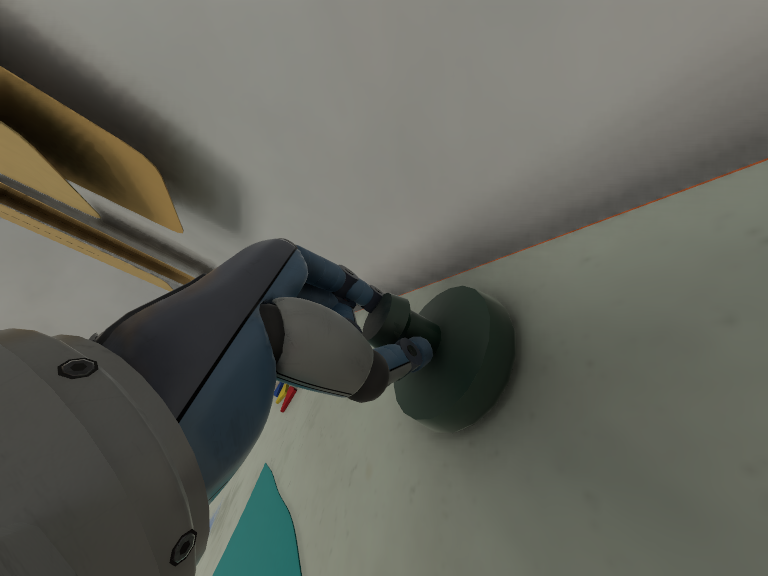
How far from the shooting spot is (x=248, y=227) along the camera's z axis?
344 mm

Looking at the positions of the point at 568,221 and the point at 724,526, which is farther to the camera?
the point at 568,221

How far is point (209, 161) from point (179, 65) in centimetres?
8.7

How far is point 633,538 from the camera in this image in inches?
2.94

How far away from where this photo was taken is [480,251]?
223 mm

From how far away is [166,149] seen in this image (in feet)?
0.846

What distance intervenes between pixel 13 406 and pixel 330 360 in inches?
2.26

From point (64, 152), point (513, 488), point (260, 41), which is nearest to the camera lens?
point (513, 488)

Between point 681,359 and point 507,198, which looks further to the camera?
point 507,198

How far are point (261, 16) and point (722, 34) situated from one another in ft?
0.567

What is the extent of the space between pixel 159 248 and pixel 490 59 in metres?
0.723

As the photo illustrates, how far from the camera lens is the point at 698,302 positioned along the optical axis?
0.087 m

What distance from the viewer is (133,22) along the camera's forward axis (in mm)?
157

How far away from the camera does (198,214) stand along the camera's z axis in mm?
365

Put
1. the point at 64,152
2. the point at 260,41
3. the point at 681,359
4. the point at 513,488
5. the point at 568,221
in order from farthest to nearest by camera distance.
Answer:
the point at 64,152, the point at 568,221, the point at 260,41, the point at 513,488, the point at 681,359

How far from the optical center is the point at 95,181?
278 millimetres

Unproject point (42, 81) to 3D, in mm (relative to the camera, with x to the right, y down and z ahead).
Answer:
(-283, -171, 235)

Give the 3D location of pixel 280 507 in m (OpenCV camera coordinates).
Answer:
(-0.103, 0.219, 0.282)

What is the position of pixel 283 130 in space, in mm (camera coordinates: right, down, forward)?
(-66, -104, 187)

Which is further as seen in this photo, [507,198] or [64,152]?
[64,152]

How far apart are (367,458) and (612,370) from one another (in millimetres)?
162

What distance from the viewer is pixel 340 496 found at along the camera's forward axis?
7.99 inches

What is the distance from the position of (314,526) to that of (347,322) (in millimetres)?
211
